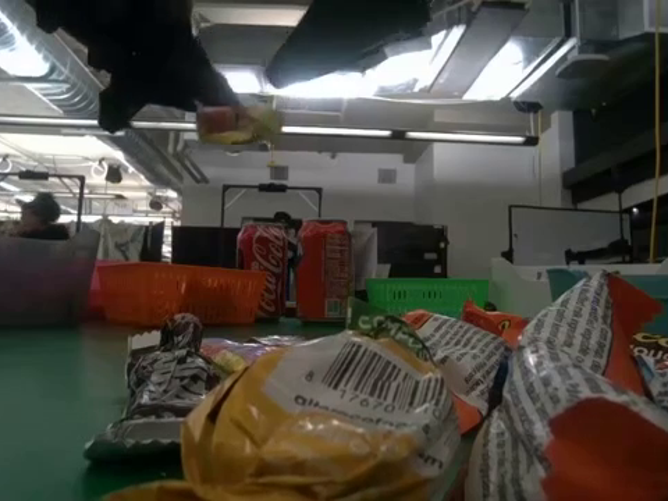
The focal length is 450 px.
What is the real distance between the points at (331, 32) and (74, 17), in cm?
18.5
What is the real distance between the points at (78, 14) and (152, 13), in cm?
5.2
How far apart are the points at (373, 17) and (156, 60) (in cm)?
15.4
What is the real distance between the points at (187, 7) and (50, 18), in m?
0.10
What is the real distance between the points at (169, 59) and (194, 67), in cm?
2.0
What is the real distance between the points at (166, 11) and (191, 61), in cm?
3.5
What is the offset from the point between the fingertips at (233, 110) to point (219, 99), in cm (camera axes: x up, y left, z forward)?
0.4, 0.8, -1.3
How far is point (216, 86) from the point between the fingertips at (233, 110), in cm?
2.1
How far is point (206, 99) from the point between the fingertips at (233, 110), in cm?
2.3
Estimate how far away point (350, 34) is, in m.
0.24
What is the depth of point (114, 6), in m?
0.30
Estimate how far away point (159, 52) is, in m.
0.31
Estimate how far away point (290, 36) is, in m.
0.25
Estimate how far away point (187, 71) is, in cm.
32.3
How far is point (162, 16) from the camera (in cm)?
30.6
